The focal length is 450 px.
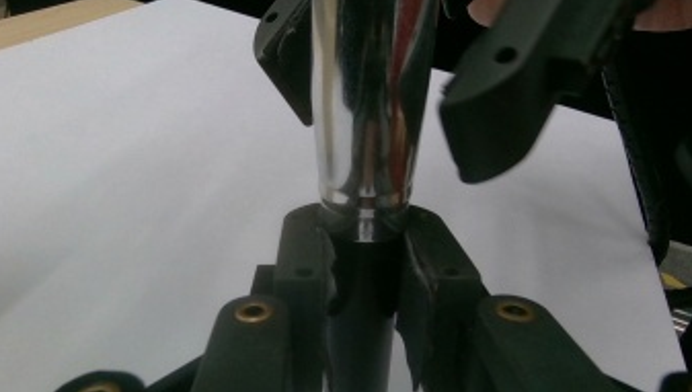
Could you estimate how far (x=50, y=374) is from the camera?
0.511 ft

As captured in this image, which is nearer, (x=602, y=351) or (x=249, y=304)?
(x=249, y=304)

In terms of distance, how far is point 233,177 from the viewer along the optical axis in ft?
0.89

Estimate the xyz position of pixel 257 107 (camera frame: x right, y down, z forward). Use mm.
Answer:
(-69, -68, 344)

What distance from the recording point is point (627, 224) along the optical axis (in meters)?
0.31

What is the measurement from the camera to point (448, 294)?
0.07m

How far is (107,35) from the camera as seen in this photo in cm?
39.6

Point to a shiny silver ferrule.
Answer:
[368, 91]

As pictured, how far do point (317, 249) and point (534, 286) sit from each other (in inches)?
7.92

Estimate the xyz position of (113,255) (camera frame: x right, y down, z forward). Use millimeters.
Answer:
(-112, 29, 205)

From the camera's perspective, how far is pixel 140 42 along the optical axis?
0.40m

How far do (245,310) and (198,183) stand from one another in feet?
0.68

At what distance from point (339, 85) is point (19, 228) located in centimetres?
21.0

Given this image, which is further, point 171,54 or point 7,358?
point 171,54

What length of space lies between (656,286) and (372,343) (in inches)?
9.76

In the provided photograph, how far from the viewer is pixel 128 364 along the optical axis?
16.5 cm

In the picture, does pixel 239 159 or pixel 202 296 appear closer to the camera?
pixel 202 296

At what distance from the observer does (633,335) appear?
0.767 feet

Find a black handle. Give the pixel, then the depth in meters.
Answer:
(358, 345), 0.094 meters
